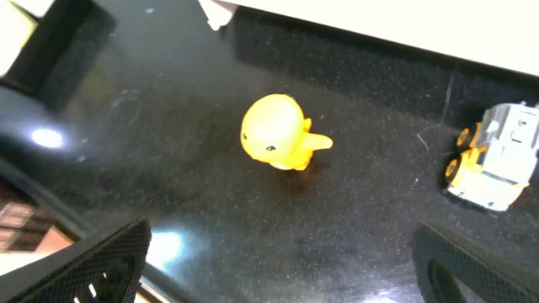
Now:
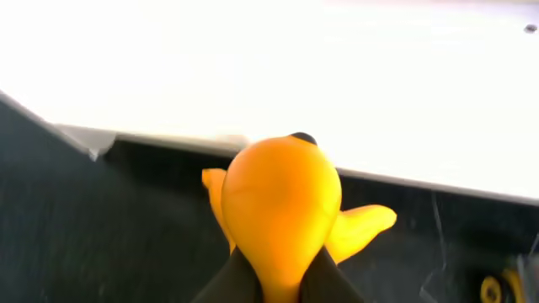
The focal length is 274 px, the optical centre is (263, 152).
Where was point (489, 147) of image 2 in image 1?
[486, 26]
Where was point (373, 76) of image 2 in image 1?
out of view
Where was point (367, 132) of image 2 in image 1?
[402, 11]
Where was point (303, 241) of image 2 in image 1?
moved
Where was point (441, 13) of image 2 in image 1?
out of view
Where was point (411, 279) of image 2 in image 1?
[413, 127]
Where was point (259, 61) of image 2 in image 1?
out of view
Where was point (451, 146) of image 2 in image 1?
[458, 24]
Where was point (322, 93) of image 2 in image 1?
out of view
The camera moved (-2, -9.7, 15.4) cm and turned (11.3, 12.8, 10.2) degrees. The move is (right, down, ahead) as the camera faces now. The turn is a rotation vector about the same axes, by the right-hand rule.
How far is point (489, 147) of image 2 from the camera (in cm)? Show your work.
Match in image 1: (486, 26)
Lens distortion: small
With the camera's turn undone = (486, 26) rotated by (-11.3, -12.8, -10.2) degrees = (372, 73)
Shift in x = 372 − 489 = -117 px
Pixels from centre = 372 − 263 = 109 px
Depth = (focal length × move right − pixels from centre × move ahead) ÷ shift = (274 × (-2) − 109 × 15.4) ÷ (-117) = (-548 − 1678.6) ÷ (-117) = -2226.6 ÷ (-117) = 19.0 cm
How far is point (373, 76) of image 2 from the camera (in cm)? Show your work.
Match in image 1: out of view, so can't triangulate
Depth by eye ≈ 22.6 cm
